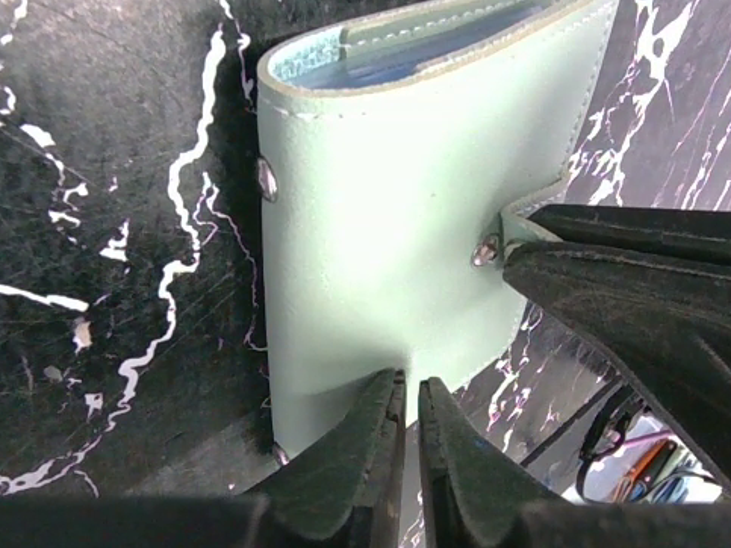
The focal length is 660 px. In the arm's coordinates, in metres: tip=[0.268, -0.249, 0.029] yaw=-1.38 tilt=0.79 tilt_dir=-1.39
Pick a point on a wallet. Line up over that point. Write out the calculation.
Wallet: at (423, 102)
Going straight down, the gripper lands at: (359, 342)
Offset right in the picture ≈ 0.004 m
Offset up in the picture ≈ 0.073 m
Picture right, in the arm's axes = (cos(yaw), sin(yaw)) = (cos(-1.38), sin(-1.38)) = (0.190, -0.982)
Picture up, in the arm's axes = (-sin(yaw), cos(yaw)) = (0.982, 0.190)
Move = offset right · picture right + offset up · picture up = 0.004 · (0.190, -0.982) + 0.073 · (0.982, 0.190) = (0.072, 0.010) m
Goal = tip + move = (0.268, -0.249) + (0.072, 0.010) = (0.340, -0.239) m
Distance to move = √(0.072² + 0.010²) = 0.073 m
Lined up before the move (within 0.02 m)? 0.073 ≥ 0.02, so no
